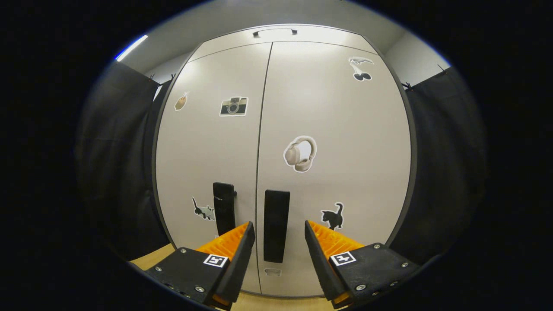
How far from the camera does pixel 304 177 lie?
176mm

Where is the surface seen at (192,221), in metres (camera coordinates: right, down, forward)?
(-0.156, 0.132, 0.195)

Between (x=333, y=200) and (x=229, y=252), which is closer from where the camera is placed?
(x=229, y=252)

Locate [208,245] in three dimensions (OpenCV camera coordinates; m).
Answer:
(-0.057, 0.081, 0.082)

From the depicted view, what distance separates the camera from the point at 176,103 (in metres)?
0.21

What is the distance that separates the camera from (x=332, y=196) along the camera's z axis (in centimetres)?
17.0

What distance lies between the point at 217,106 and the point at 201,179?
139mm

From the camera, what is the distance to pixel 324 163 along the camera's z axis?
0.18 m

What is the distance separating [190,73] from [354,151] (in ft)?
1.28

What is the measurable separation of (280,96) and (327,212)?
0.20 metres

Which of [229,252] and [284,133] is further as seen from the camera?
[284,133]

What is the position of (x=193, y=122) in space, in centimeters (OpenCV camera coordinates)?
(-14.9, -7.2, 20.4)

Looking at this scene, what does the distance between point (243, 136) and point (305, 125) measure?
3.54 inches

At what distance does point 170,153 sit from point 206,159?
97 mm

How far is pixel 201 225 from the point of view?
19.2 cm

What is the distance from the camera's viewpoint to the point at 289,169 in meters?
0.18

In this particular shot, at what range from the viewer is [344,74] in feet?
0.59

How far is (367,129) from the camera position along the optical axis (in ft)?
0.56

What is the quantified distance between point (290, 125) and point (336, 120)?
0.07 m

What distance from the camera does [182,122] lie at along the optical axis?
20.7 cm

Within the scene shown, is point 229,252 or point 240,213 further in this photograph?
point 240,213
